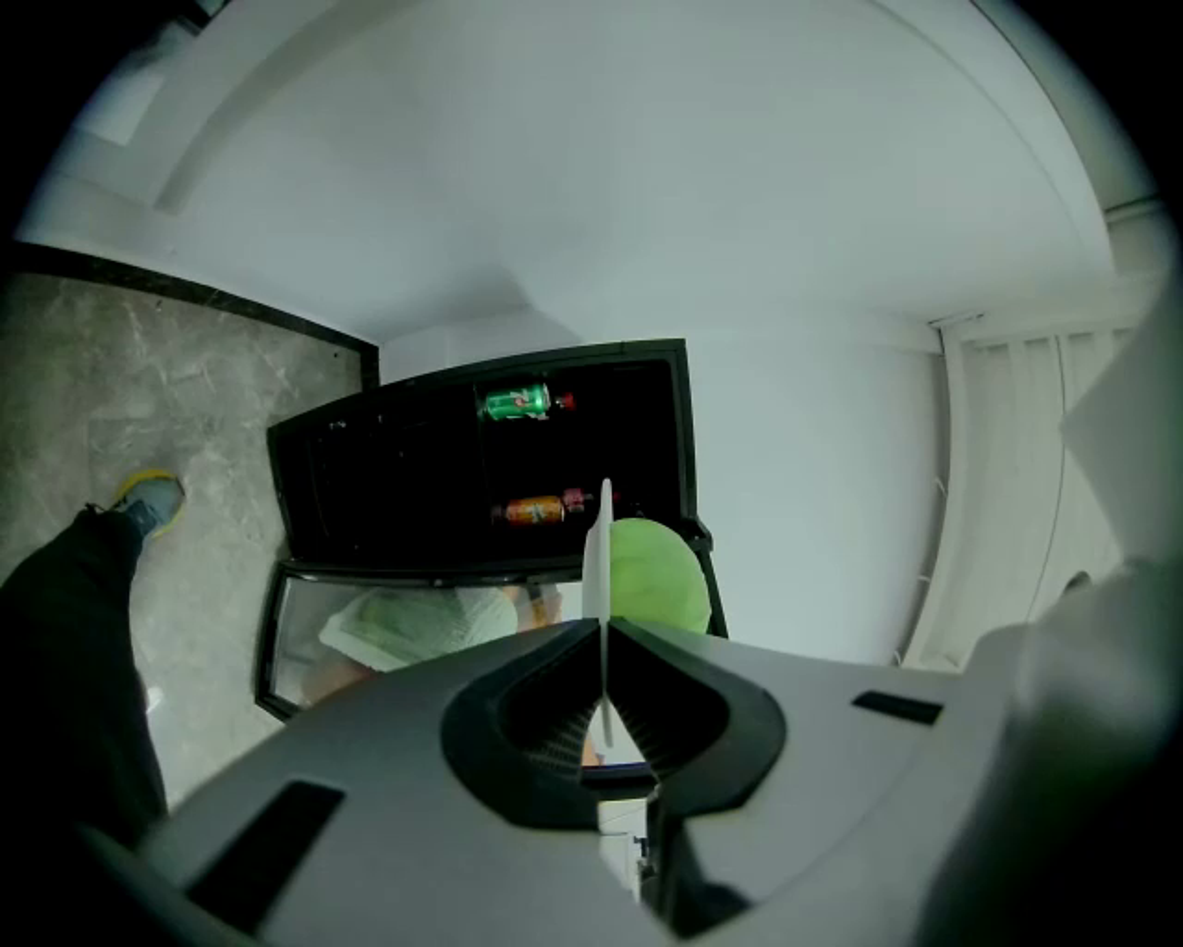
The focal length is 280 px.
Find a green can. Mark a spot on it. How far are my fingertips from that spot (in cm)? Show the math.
Where the fingertips would meet: at (612, 603), depth ~ 11.0 cm
Green can: at (531, 400), depth ~ 51.7 cm
Ahead = object depth - fingertip depth = 51.7 - 11.0 = 40.7 cm
Right of the fingertips ~ -12.7 cm
Down from the fingertips ~ -19.7 cm
Straight-line distance = sqrt(ahead**2 + right**2 + down**2) = sqrt(40.7**2 + (-12.7)**2 + (-19.7)**2) = 47.0 cm
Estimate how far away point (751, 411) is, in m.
0.921
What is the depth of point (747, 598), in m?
0.945
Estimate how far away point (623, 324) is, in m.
0.812
